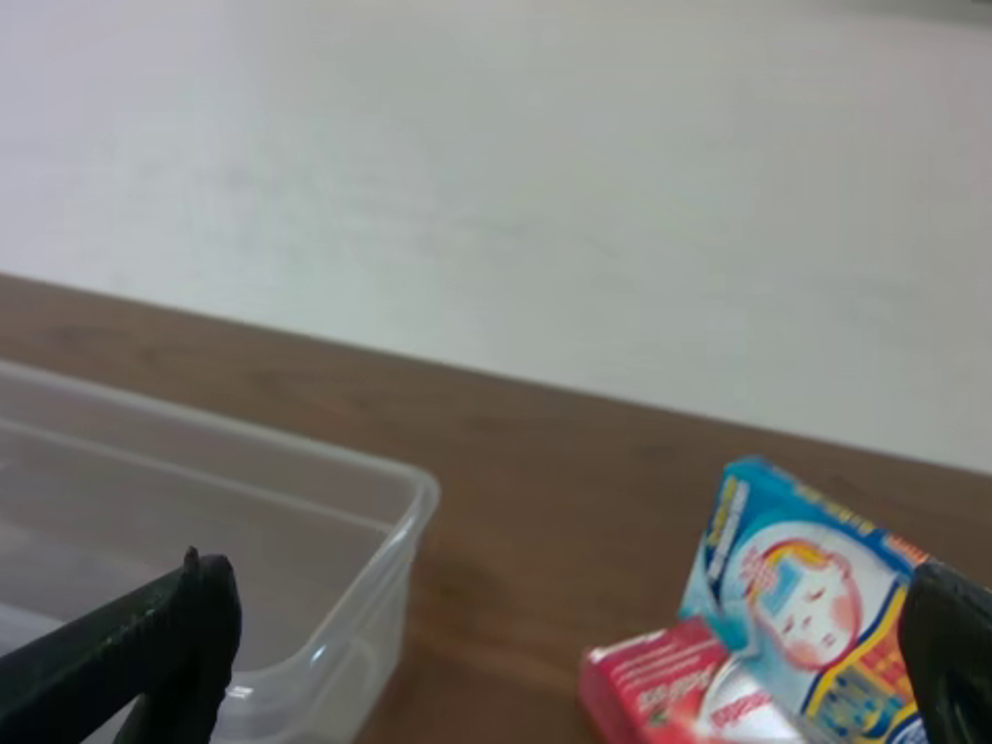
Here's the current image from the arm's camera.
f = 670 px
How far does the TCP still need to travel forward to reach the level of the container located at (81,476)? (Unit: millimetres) 225 mm
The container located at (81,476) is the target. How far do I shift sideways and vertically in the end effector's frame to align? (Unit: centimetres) left by 26.1 cm, down by 12.8 cm
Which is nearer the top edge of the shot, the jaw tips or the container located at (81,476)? the container located at (81,476)
